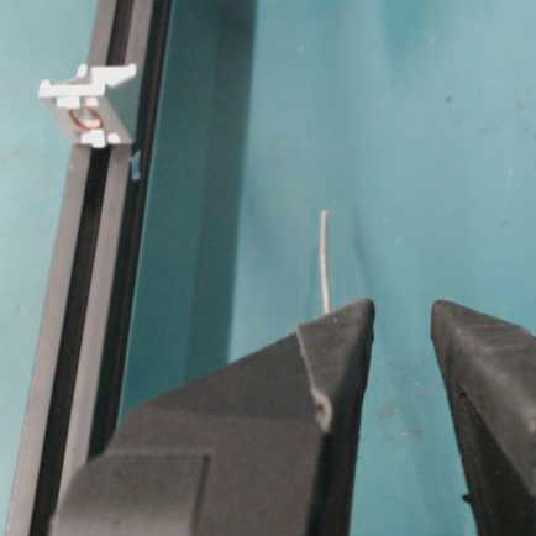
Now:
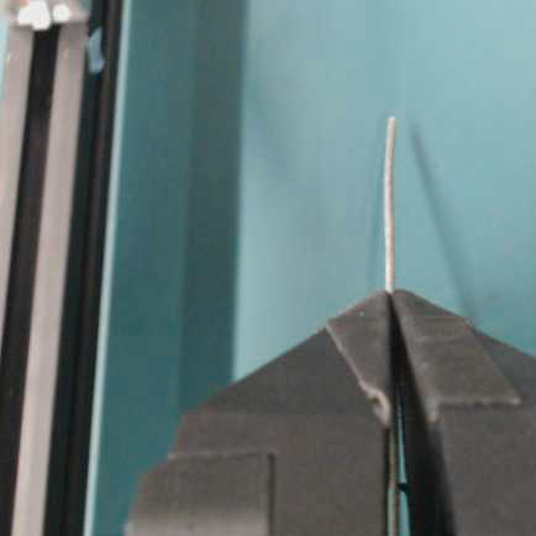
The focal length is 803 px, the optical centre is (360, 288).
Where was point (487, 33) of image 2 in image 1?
[426, 165]
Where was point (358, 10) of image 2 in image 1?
[331, 144]
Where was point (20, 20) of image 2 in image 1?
[82, 141]
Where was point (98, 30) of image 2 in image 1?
[138, 152]
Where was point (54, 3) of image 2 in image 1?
[109, 131]
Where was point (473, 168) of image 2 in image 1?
[414, 263]
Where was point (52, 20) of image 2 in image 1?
[107, 142]
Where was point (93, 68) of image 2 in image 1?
[134, 177]
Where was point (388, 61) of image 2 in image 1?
[352, 182]
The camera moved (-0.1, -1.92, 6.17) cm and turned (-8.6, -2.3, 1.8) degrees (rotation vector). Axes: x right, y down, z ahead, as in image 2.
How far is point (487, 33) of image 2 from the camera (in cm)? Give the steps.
In image 1: (426, 165)
Lens distortion: small
Corrected for the turn = (426, 165) rotated by (8.6, 2.3, -1.8) degrees = (456, 34)
Shift in x = 456 − 487 = -31 px
Pixels from centre = 456 − 360 = 96 px
Depth = (focal length × move right − pixels from centre × move ahead) ÷ shift = (803 × (-0.1) − 96 × 6.17) ÷ (-31) = (-80.3 − 592.32) ÷ (-31) = -672.62 ÷ (-31) = 21.7 cm
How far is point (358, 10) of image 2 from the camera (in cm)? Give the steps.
In image 1: (331, 144)
Lens distortion: small
Corrected for the turn = (331, 144) rotated by (8.6, 2.3, -1.8) degrees = (356, 16)
Shift in y = 16 − 10 = 6 px, too small to triangulate
Estimated depth ≈ 22.2 cm
